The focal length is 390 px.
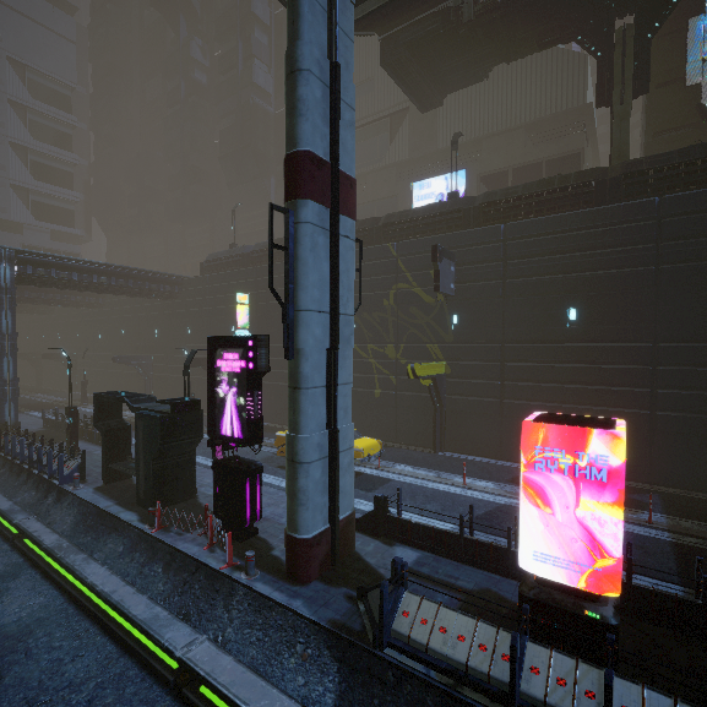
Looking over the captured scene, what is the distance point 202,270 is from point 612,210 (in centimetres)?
2983

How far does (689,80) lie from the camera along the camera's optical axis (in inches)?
957

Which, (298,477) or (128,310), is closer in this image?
(298,477)

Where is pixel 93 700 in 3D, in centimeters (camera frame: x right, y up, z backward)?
(-503, -671, -722)

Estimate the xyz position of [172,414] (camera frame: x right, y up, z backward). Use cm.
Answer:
(-613, -209, -1296)

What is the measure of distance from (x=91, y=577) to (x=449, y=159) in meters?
41.4

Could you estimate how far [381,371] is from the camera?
2386cm

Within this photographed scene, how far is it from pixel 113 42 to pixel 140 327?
60440 mm

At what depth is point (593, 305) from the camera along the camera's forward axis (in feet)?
59.2

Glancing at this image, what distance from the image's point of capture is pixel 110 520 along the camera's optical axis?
13.0 m

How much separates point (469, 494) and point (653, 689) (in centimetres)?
962

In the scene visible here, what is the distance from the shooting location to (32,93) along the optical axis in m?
58.7

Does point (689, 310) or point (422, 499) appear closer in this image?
point (422, 499)

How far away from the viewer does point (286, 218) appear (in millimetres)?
8996

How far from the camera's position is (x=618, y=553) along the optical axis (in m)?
11.1

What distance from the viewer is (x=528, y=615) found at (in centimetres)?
667

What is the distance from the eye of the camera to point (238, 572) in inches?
383

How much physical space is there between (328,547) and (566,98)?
3753 cm

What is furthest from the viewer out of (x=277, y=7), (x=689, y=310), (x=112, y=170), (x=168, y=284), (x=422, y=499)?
(x=112, y=170)

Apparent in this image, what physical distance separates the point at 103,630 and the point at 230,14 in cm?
6268

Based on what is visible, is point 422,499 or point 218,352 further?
point 422,499

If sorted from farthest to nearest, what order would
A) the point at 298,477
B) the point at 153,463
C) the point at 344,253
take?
1. the point at 153,463
2. the point at 344,253
3. the point at 298,477

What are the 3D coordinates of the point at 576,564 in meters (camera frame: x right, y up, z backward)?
(4.48, -4.26, -7.94)
